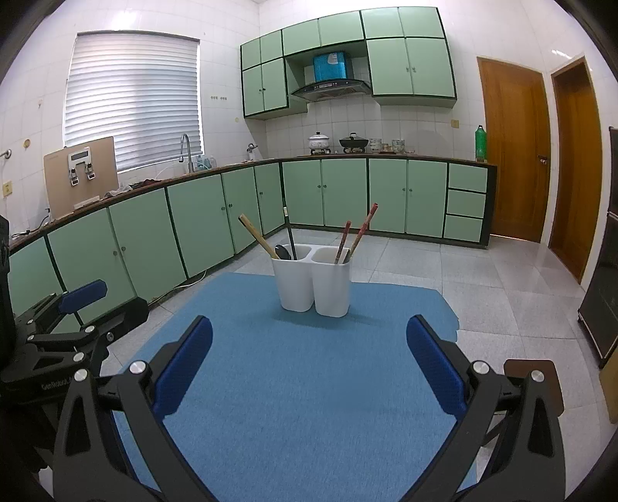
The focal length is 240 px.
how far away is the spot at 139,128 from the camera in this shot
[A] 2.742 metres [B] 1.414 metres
B

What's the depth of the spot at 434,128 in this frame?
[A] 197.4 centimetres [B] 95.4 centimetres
A

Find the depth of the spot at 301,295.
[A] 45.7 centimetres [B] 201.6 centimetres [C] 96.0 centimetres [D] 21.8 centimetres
A

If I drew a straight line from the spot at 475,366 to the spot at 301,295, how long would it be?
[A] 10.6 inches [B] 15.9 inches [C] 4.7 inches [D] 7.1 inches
B

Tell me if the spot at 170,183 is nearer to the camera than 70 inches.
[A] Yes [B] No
A

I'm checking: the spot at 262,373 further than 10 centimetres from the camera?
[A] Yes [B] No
A

